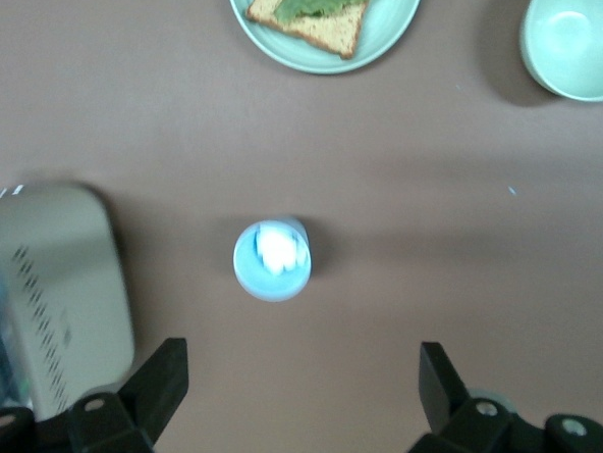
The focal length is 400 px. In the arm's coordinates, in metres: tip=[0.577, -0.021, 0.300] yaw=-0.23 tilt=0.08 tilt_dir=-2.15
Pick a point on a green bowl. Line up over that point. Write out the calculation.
Green bowl: pixel (587, 22)
Going straight down, the gripper lands at: (327, 223)
Error right in the picture: about 0.272 m
Error up in the picture: about 0.208 m
Picture right, in the arm's axes = (cos(yaw), sin(yaw)) = (cos(-0.23), sin(-0.23)) = (0.974, -0.228)
Picture up, in the arm's axes = (-sin(yaw), cos(yaw)) = (0.228, 0.974)
Move = error right * picture right + error up * picture up = 0.272 * (0.974, -0.228) + 0.208 * (0.228, 0.974) = (0.312, 0.141) m
New position = tip + move = (0.577, -0.021) + (0.312, 0.141) = (0.889, 0.120) m
Distance to move = sqrt(0.312^2 + 0.141^2) = 0.342 m
Lined up before the move (within 0.02 m)? 0.342 >= 0.02, so no
